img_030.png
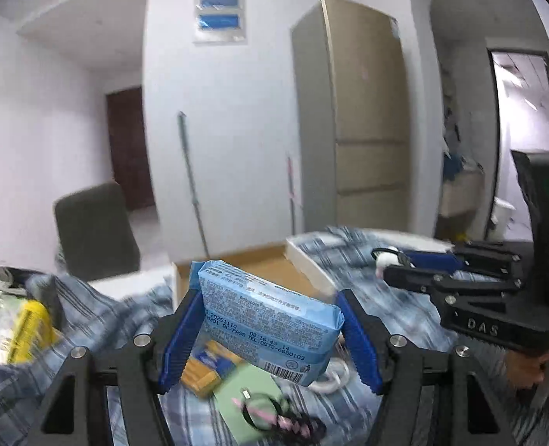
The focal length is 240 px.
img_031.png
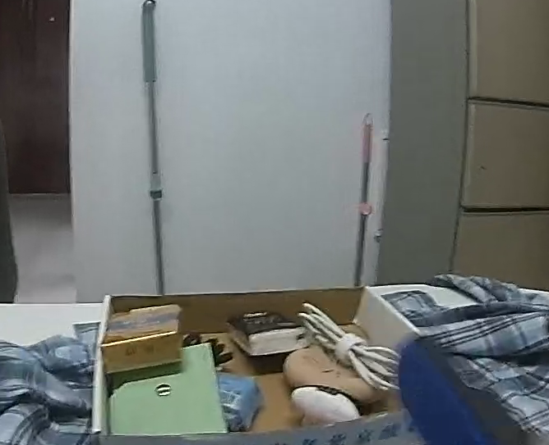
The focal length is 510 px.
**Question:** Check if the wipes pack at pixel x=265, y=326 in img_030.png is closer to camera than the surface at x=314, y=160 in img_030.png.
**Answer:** yep

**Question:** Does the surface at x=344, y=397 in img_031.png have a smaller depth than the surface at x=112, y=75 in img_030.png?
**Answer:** yep

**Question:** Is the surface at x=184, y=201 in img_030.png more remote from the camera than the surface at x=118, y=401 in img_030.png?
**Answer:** yep

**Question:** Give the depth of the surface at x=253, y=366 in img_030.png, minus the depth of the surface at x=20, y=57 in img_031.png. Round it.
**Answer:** -329cm

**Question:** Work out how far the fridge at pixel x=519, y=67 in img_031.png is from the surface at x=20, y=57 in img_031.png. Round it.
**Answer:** 374cm

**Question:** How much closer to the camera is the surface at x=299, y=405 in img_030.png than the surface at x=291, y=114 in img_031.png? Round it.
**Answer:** 127cm

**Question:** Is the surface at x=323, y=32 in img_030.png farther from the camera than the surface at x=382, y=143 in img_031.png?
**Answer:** nope

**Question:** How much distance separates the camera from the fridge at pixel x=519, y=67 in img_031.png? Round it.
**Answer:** 104cm

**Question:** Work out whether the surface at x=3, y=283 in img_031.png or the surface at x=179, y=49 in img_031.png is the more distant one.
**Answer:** the surface at x=179, y=49 in img_031.png

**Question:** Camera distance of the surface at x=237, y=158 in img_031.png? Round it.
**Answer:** 147cm

